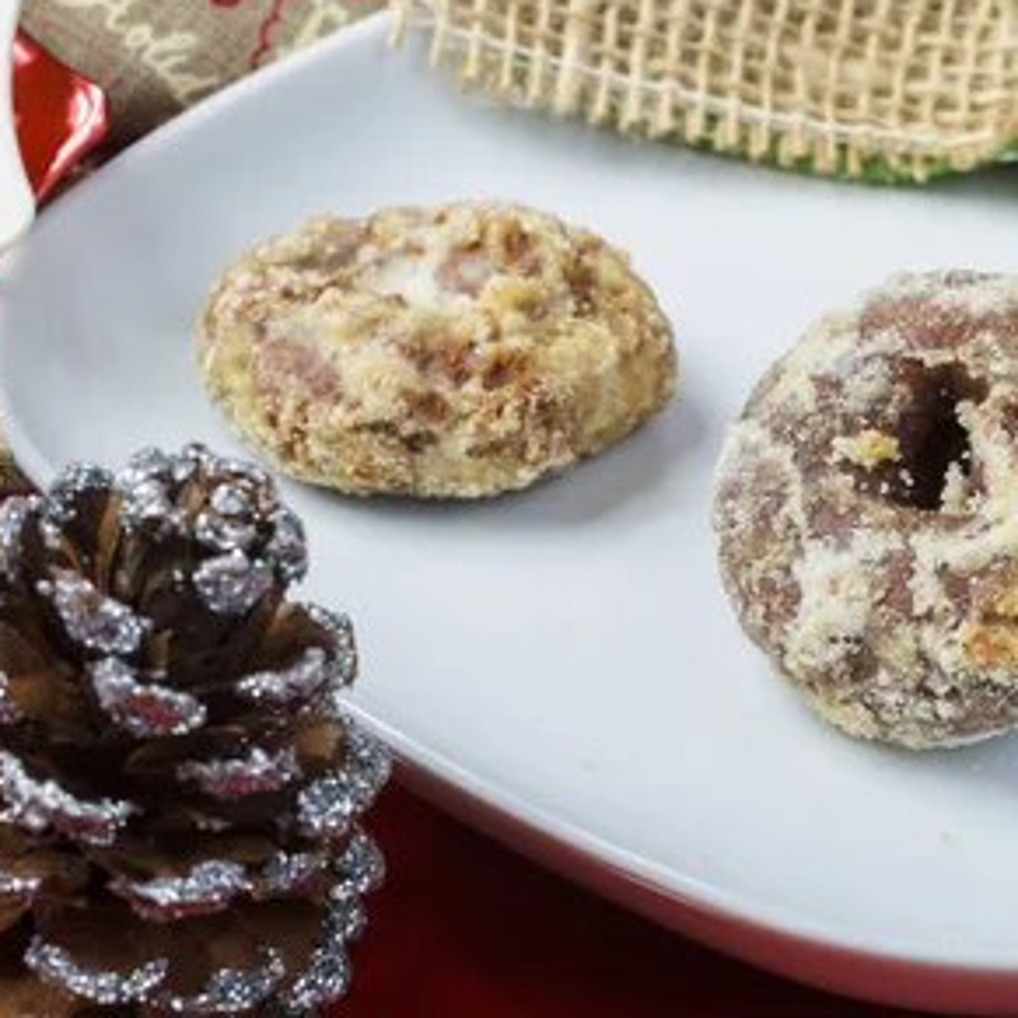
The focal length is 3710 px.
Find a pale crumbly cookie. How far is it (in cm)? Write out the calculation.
Position in the image: (435, 348)
Edge pixels: (201, 351), (669, 344)
Size in the image = √((669 - 201)² + (351 - 344)²) = 468 px
True size ≈ 5.0 cm
Distance from the camera = focal length · true size / size in the image = 3710 · 5.0 / 468 = 39.6 cm
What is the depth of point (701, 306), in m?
0.43
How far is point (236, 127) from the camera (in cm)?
43.8
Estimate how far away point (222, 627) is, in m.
0.32
